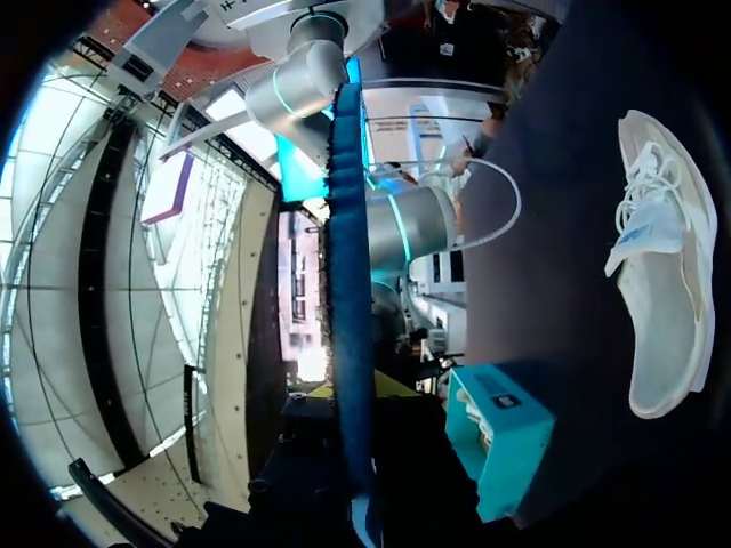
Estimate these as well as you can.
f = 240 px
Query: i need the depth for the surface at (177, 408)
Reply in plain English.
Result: The range from the camera to the surface at (177, 408) is 10.6 ft.
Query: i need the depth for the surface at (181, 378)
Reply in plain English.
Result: The range from the camera to the surface at (181, 378) is 11.9 ft.
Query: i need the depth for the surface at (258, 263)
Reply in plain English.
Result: The range from the camera to the surface at (258, 263) is 19.0 ft.
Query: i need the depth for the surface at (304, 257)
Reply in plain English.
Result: The range from the camera to the surface at (304, 257) is 21.1 ft.
